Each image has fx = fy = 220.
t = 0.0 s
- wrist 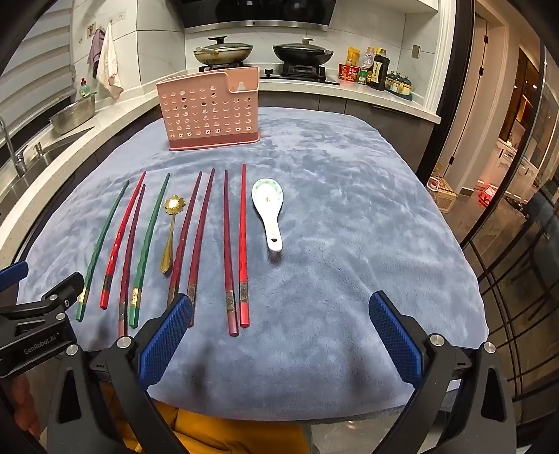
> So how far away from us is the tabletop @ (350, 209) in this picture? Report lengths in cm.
25.9cm
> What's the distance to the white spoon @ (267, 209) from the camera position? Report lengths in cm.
24.7cm
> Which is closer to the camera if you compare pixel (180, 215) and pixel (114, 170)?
Pixel (180, 215)
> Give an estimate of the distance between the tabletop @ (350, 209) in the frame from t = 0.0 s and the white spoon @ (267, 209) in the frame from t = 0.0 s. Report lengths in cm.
10.2cm
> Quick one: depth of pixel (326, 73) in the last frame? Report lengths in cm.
112.4cm
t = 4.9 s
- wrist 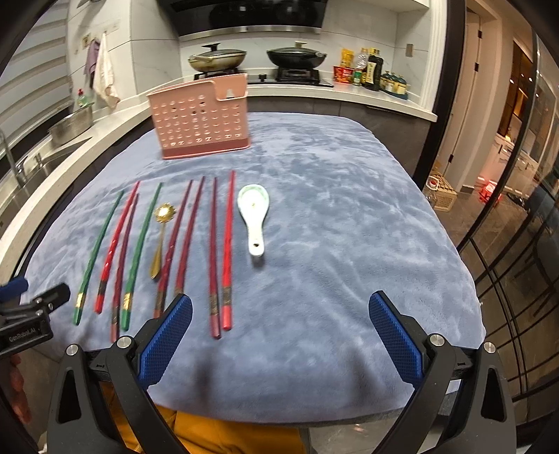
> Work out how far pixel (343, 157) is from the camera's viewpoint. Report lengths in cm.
36.1cm
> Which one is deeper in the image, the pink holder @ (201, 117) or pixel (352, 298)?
The pink holder @ (201, 117)
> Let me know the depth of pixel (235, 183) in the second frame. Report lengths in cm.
30.7cm
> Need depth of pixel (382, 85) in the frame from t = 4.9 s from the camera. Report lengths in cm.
104.2cm
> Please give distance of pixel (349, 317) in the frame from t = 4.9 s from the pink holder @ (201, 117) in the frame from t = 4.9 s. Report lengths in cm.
38.0cm
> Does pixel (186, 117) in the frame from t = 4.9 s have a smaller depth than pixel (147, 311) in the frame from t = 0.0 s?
No
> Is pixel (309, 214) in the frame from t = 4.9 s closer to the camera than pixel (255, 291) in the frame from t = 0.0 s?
No
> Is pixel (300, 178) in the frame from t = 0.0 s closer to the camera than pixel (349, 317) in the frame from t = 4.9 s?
No
